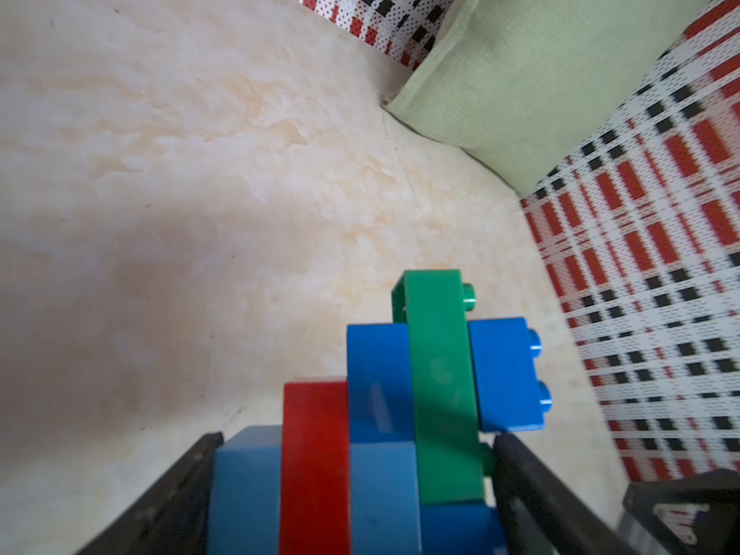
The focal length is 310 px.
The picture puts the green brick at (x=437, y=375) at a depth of 9 cm.
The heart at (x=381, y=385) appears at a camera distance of 9 cm.
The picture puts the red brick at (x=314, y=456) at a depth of 8 cm.
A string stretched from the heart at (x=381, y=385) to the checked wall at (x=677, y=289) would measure 68 cm.
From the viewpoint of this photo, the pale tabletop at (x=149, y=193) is 19 cm away.
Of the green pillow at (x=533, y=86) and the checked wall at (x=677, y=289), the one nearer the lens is the green pillow.
